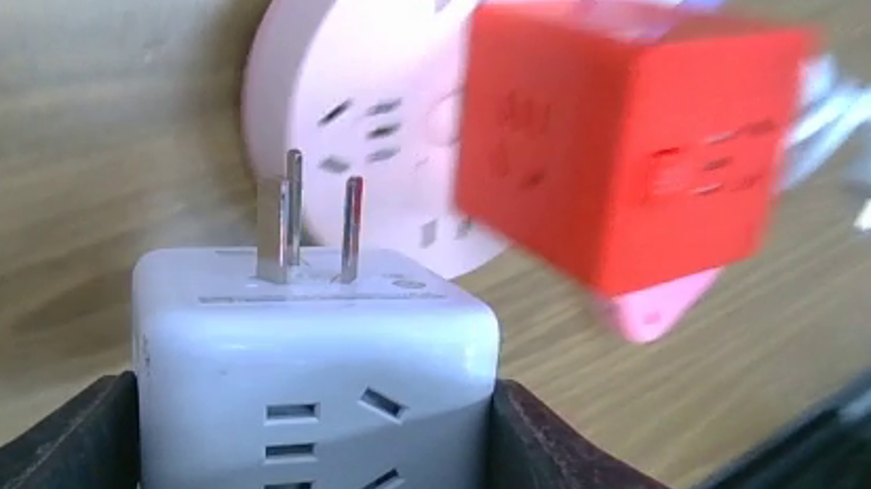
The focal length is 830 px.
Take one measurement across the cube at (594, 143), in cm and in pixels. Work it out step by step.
Real size: about 7.9 cm
Endpoints: (461, 125), (778, 169)
Size in the image = sqrt((778 - 461)^2 + (169 - 125)^2) = 320 px
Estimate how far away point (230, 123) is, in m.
0.228
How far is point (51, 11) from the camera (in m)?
0.197
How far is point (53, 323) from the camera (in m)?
0.213
